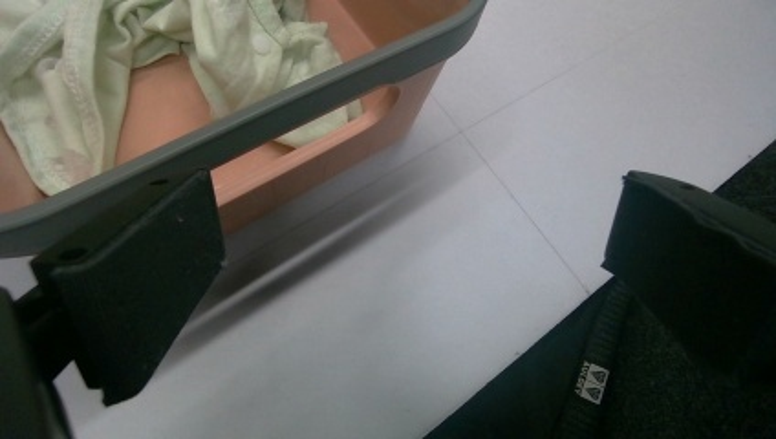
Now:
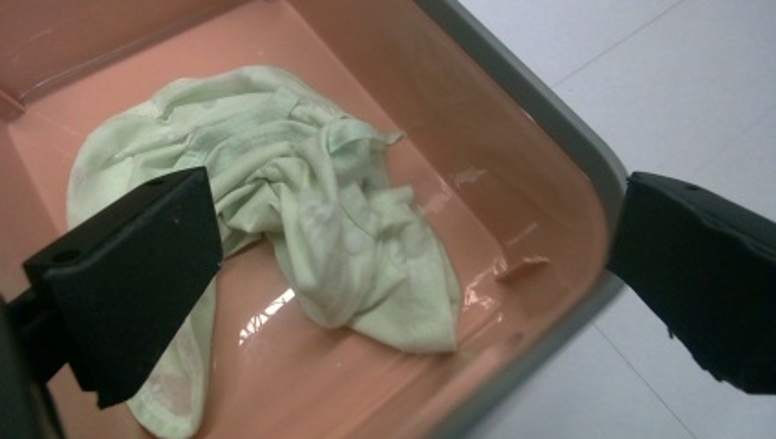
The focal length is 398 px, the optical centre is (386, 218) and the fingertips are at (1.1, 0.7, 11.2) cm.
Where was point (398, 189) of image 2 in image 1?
[314, 23]
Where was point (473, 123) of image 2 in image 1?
out of view
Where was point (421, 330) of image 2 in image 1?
[319, 130]
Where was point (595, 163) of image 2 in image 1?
out of view
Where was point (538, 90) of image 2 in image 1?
out of view
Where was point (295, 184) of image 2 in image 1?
out of view
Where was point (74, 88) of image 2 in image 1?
out of view
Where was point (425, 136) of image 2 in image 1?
out of view
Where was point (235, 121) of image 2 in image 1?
out of view
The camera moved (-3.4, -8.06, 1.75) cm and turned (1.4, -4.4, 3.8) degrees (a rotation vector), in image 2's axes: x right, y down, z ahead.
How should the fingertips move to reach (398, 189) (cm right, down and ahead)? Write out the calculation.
Match in image 1: (314, 23)
Lens distortion: small
With the camera's turn undone = (314, 23) rotated by (-1.4, 4.4, -3.8) degrees = (334, 41)
Shift in y = 41 - 189 = -148 px
Pixels from centre = 41 - 218 = -177 px
Depth = (focal length · move down - pixels from centre · move ahead) / shift = (398 · (-8.06) - (-177) · 1.75) / (-148) = (-3207.88 - (-309.75)) / (-148) = -2898.13 / (-148) = 19.6 cm
Right of the camera = (x - centre x) · depth / focal length = (398 - 386) · 19.6 / 398 = 0.6 cm
Down from the camera = (y - centre y) · depth / focal length = (189 - 218) · 19.6 / 398 = -1.4 cm
From the fingertips = (right, down, depth) - fingertips = (0.6, -1.4, 19.6) - (1.1, 0.7, 11.2) = (-0.5, -2.1, 8.4) cm
Would the fingertips close on that exact spot? no
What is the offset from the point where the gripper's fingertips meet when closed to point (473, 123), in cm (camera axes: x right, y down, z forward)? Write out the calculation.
Match in image 1: out of view, so can't triangulate
Depth ≈ 16.8 cm
Right of the camera = (x - centre x) · depth / focal length = (473 - 386) · 16.8 / 398 = 3.7 cm
Down from the camera = (y - centre y) · depth / focal length = (123 - 218) · 16.8 / 398 = -4.0 cm
From the fingertips = (right, down, depth) - fingertips = (3.7, -4.0, 16.8) - (1.1, 0.7, 11.2) = (2.6, -4.7, 5.6) cm
Would the fingertips close on that exact spot? no
